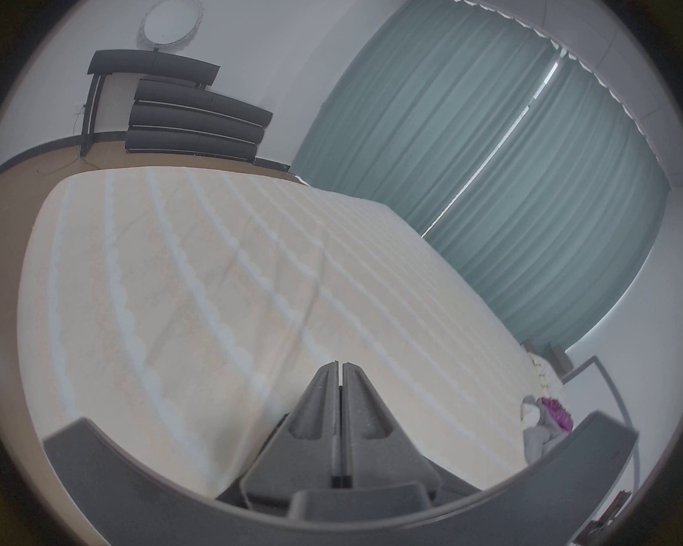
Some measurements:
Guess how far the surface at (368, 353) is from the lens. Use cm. About 23.3 cm.
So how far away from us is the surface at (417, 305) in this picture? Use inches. Estimated at 16.0 in.
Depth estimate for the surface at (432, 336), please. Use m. I'd estimate 0.348 m.
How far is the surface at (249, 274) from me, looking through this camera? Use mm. I'd estimate 217 mm.
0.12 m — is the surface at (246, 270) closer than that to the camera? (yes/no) no
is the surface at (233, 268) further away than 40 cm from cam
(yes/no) no
